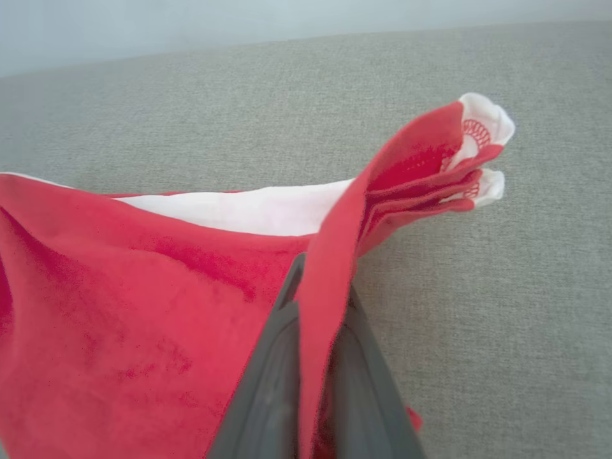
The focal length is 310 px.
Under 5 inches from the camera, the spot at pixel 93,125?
No
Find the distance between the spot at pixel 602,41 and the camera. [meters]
0.221 meters
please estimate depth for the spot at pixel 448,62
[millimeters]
236 millimeters
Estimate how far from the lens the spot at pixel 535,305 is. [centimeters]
13.8 centimeters
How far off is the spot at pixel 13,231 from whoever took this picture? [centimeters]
19.6 centimeters
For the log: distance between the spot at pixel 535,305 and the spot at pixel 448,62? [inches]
7.4 inches
